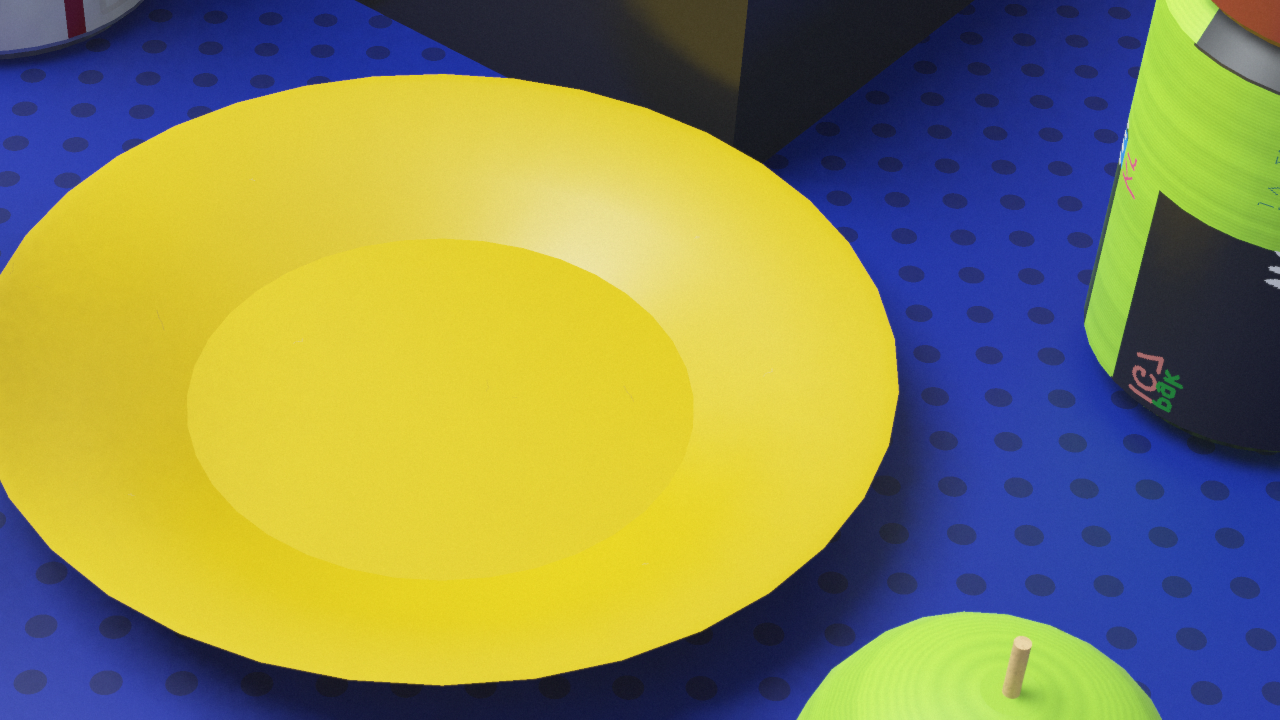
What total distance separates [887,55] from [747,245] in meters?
0.091

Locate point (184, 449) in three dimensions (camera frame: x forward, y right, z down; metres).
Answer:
(0.437, -0.082, 0.016)

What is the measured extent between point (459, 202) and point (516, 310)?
0.104 ft

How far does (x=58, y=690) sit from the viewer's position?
1.311 feet

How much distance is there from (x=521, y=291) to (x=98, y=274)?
81 millimetres

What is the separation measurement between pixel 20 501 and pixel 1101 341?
20.3 cm

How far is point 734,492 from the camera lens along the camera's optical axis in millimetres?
429

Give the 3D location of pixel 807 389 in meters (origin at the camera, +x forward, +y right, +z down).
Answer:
(0.446, 0.031, 0.005)

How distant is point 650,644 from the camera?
0.390 metres

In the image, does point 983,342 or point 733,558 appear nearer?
point 733,558

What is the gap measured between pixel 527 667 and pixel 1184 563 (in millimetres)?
128

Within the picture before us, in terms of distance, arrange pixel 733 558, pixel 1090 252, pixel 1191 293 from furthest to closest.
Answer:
pixel 1090 252, pixel 1191 293, pixel 733 558

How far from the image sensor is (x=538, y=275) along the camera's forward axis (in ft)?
1.578

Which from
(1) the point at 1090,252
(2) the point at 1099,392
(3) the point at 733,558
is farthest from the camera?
(1) the point at 1090,252

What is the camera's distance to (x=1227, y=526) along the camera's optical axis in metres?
0.445

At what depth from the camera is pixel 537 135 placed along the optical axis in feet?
1.634

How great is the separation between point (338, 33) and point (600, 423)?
143mm

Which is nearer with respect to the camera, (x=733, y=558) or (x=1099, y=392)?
(x=733, y=558)

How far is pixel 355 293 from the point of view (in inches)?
18.64

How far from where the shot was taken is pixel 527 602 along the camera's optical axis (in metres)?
0.407

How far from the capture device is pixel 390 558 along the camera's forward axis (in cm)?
42.1

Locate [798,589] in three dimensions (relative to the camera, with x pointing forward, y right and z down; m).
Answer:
(0.427, 0.028, 0.040)
